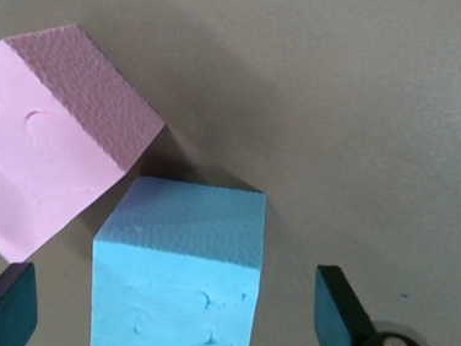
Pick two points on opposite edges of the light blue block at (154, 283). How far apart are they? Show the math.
Physical size ≈ 5.8 cm
Opposite edges: (94, 275), (256, 298)
Apparent size = √((256 - 94)² + (298 - 275)²) = 164 px
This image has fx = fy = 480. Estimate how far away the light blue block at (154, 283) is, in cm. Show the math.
Depth = focal length · physical size / apparent size = 480 · 5.8 / 164 = 17.0 cm
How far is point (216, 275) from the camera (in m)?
0.164
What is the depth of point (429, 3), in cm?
18.6
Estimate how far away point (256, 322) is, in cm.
23.5
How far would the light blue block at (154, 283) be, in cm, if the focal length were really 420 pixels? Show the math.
Depth = focal length · physical size / apparent size = 420 · 5.8 / 164 = 14.9 cm
